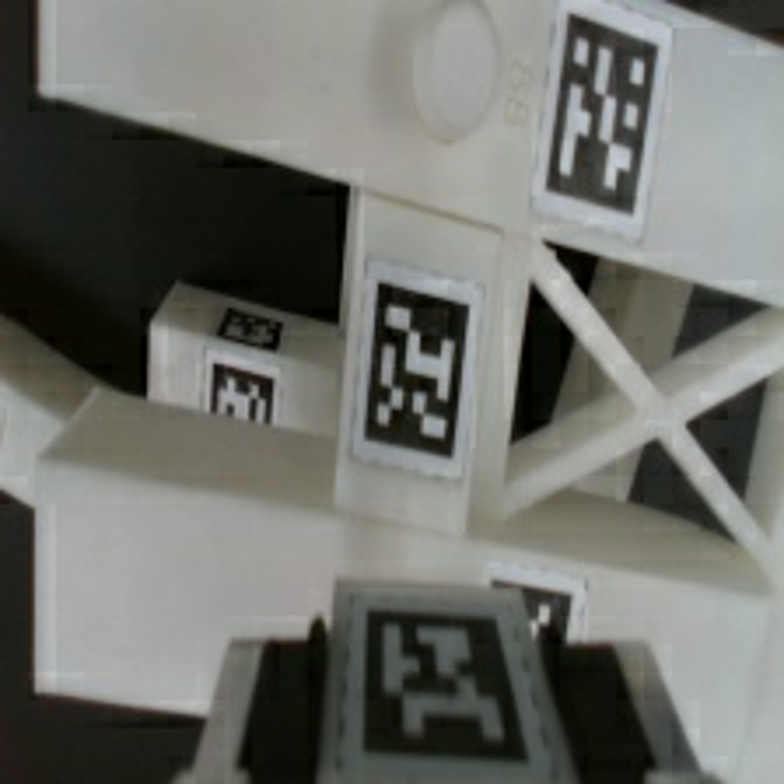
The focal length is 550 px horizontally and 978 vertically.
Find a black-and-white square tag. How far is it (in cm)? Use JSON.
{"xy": [607, 64], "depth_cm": 11.6}
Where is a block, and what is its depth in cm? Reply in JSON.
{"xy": [211, 351], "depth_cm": 18.4}
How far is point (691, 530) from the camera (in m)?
0.149
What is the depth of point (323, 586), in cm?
12.5
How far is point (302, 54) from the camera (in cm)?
10.8
